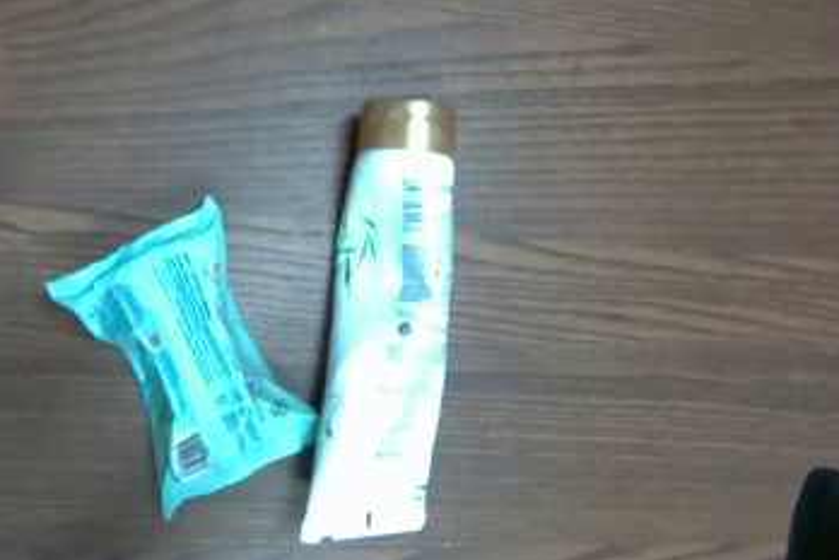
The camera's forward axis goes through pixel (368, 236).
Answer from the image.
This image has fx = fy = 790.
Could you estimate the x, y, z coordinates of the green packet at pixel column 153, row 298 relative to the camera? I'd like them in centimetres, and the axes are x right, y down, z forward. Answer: (-9.6, 2.8, 35.1)
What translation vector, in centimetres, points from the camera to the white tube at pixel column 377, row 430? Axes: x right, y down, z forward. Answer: (0.5, 9.0, 36.4)
